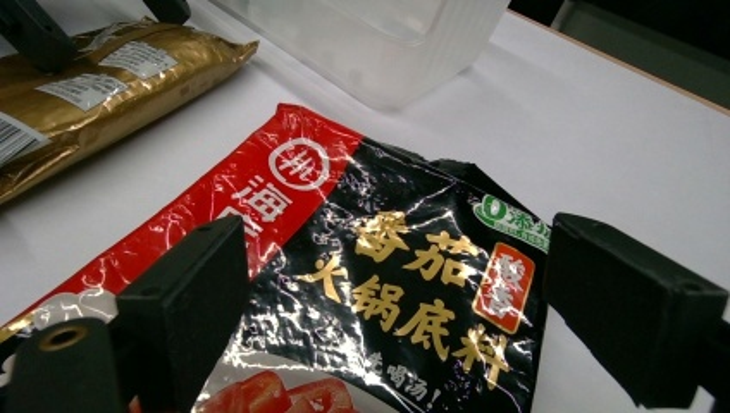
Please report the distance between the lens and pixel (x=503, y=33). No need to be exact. It's about 367 millimeters away.
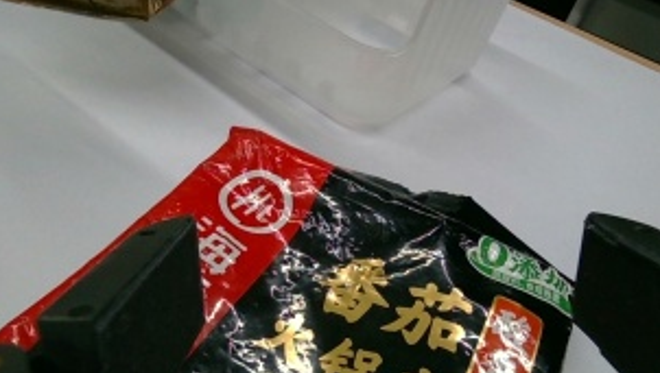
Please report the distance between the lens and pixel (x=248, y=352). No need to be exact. It's about 135 millimeters away.
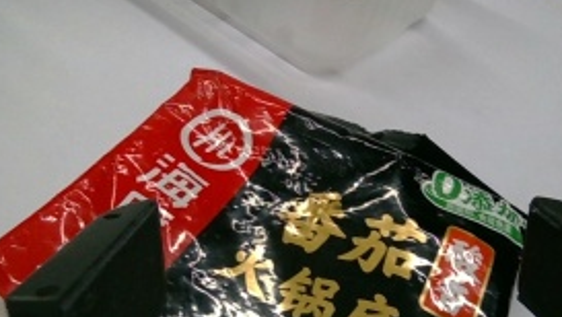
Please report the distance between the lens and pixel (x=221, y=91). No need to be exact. It's about 181 millimeters away.
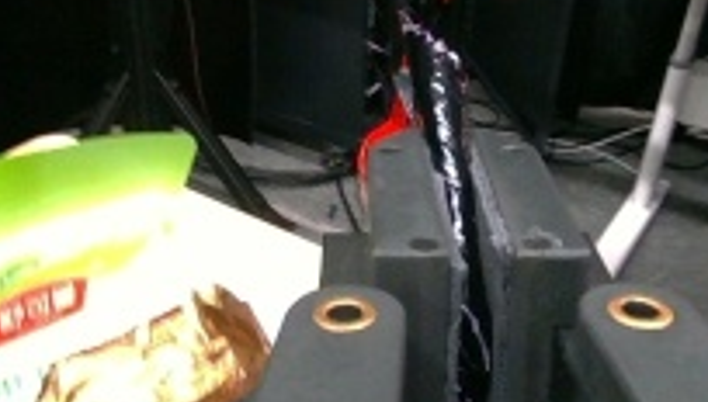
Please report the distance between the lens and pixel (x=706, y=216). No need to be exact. It's about 1740 millimeters away.
